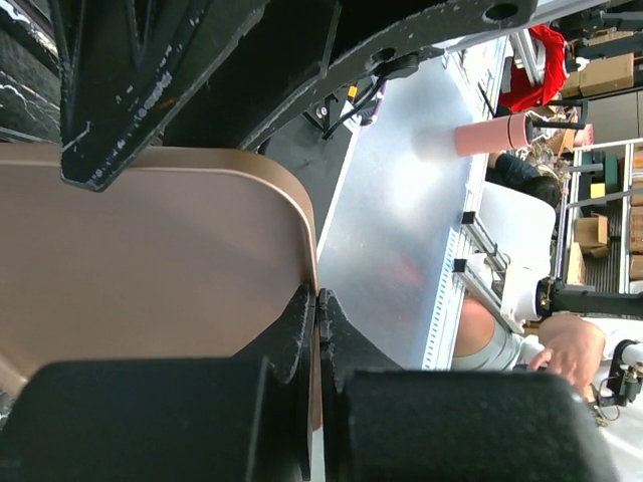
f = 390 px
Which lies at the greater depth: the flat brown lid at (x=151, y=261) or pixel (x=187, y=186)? flat brown lid at (x=151, y=261)
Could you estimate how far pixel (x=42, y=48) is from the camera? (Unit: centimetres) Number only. 27.7
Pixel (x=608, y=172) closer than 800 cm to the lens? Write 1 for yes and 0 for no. 1
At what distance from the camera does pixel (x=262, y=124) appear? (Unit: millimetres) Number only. 113
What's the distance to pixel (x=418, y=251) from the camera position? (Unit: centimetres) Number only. 69.1
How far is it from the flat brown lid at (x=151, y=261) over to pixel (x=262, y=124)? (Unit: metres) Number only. 0.068
